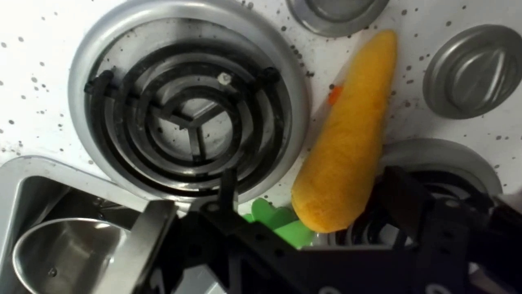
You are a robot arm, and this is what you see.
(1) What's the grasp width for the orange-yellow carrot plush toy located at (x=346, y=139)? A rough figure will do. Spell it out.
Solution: thirty-three millimetres
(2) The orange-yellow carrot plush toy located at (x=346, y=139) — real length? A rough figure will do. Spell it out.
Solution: one hundred thirteen millimetres
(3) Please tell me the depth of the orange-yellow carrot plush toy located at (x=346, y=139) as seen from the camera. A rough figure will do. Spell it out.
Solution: one hundred fifty-eight millimetres
